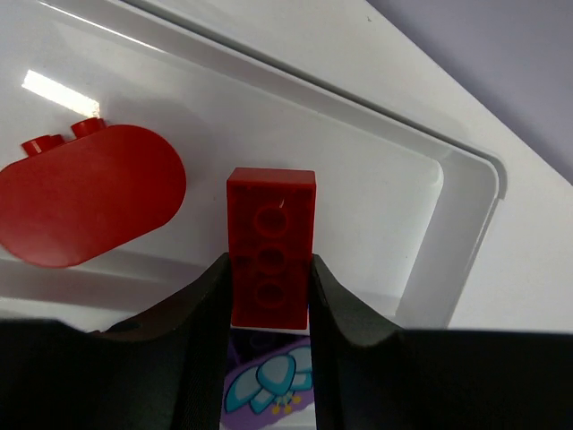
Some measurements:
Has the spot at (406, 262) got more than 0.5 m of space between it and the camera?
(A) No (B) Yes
A
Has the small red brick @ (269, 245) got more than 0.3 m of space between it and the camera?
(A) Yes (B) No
B
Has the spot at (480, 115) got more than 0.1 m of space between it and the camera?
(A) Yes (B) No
A
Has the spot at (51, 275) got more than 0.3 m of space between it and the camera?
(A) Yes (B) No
B
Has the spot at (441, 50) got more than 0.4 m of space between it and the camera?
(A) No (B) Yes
A
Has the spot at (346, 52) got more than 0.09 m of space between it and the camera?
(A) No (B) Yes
B
